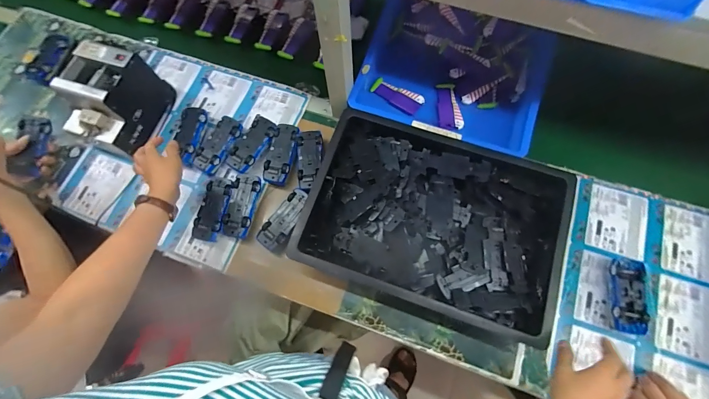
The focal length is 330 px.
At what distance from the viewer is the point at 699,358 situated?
1.904ft

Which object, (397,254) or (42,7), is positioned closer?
(397,254)

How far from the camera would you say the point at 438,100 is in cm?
75.3

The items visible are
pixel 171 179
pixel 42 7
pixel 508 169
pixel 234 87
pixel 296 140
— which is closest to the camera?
pixel 171 179

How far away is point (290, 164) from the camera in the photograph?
67.8cm

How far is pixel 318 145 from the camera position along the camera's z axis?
682 mm

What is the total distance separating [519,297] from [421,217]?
0.688 feet

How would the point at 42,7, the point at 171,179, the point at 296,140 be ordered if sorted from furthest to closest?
the point at 42,7 > the point at 296,140 > the point at 171,179

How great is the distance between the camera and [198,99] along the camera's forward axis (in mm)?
768

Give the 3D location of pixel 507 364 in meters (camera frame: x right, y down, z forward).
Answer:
(0.275, 0.296, 0.586)

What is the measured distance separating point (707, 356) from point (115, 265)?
3.197 ft

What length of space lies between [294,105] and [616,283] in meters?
0.738

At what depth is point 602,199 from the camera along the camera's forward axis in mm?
676

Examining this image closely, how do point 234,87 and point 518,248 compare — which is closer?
point 518,248

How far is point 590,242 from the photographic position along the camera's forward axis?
2.133 feet

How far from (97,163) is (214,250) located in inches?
13.61

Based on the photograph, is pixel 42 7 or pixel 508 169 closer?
pixel 508 169

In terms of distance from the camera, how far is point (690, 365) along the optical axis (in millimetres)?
577

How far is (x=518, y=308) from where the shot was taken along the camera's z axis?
1.754 ft

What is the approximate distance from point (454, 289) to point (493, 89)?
0.460m

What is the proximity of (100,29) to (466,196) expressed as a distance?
99.7 centimetres

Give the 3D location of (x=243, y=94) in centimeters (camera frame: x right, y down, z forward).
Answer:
(-26.2, -24.9, 77.3)

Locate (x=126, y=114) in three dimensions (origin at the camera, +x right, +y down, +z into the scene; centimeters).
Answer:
(-47.0, -17.5, 67.2)
